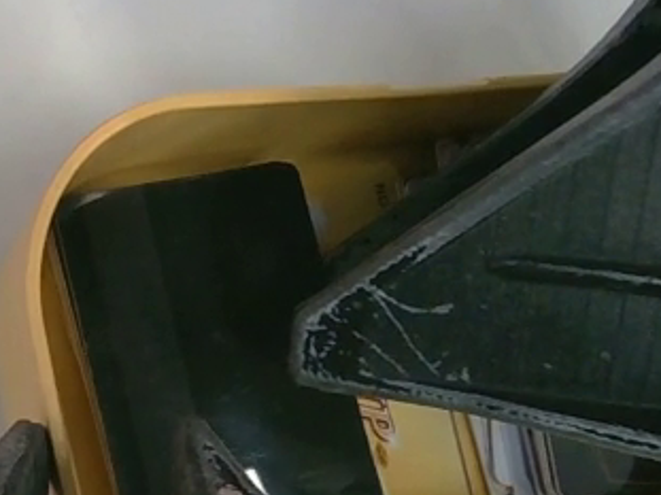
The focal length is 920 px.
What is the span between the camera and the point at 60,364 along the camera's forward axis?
0.173 m

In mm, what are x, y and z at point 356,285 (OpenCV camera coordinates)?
(3, 6, 150)

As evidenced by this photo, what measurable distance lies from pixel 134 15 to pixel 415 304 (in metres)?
0.109

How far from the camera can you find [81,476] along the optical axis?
0.167 m

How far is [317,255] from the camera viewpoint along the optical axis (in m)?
0.199

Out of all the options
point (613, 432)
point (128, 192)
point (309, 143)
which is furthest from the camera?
point (309, 143)

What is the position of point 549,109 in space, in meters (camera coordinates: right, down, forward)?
(0.040, -0.026, 0.192)

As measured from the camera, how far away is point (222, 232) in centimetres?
19.1

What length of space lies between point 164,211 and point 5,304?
0.134 ft

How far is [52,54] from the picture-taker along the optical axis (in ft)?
0.662

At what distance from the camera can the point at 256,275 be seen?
19.2cm

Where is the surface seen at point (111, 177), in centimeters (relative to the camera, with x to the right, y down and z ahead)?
(-4.3, -1.4, 17.9)

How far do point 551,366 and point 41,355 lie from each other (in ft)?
0.255

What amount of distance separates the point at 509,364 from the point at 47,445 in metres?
0.071

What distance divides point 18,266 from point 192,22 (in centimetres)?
9.5

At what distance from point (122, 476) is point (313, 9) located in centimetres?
13.3

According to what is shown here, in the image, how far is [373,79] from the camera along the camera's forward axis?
248 mm

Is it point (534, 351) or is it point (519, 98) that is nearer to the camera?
point (534, 351)

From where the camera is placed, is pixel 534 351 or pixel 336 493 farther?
pixel 336 493

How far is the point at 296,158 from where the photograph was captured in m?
0.210

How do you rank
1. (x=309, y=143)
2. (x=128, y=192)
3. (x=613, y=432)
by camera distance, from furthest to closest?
(x=309, y=143) → (x=128, y=192) → (x=613, y=432)

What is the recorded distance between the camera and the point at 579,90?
19.1cm
